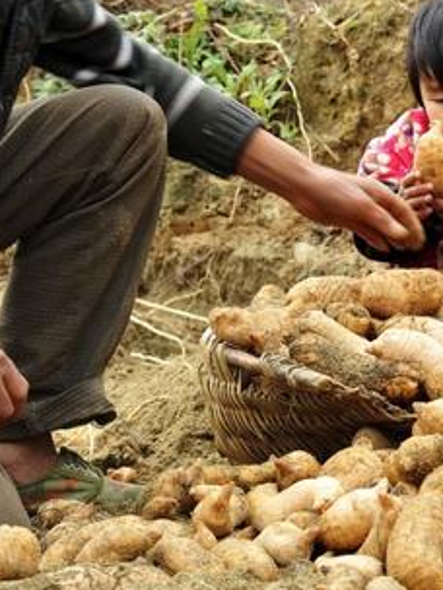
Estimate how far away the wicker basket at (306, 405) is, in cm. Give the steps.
Edges: (202, 344), (412, 424)
Physical span ≈ 38.0 cm
Span in the image = √((412 − 202)² + (424 − 344)²) = 225 px
Focal length ≈ 1610 px
Distance = focal length × physical span / span in the image = 1610 × 38.0 / 225 = 271.9 cm
